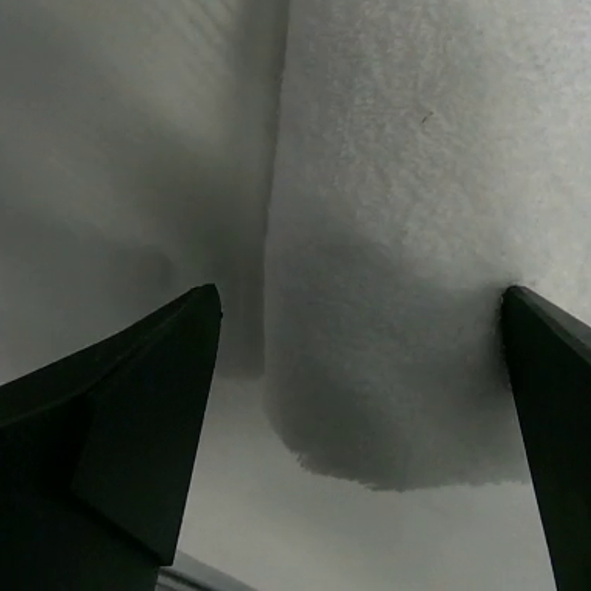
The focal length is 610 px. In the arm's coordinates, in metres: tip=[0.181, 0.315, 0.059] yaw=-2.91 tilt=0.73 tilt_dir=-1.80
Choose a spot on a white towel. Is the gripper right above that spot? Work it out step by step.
White towel: at (446, 81)
Going straight down, the gripper lands at: (359, 302)
Gap right in the image ≈ 0.022 m
Gap up in the image ≈ 0.053 m
Image right, in the arm's axes = (cos(yaw), sin(yaw)) = (cos(-2.91), sin(-2.91)) = (-0.973, -0.230)
Image up, in the arm's axes = (-sin(yaw), cos(yaw)) = (0.230, -0.973)
Move = gap right × image right + gap up × image up = 0.022 × (-0.973, -0.230) + 0.053 × (0.230, -0.973) = (-0.009, -0.057) m
New position = tip + move = (0.181, 0.315) + (-0.009, -0.057) = (0.172, 0.258) m
Length of the move = √((-0.009)² + (-0.057)²) = 0.058 m
Lined up (within 0.02 m)? 0.058 ≥ 0.02, so no
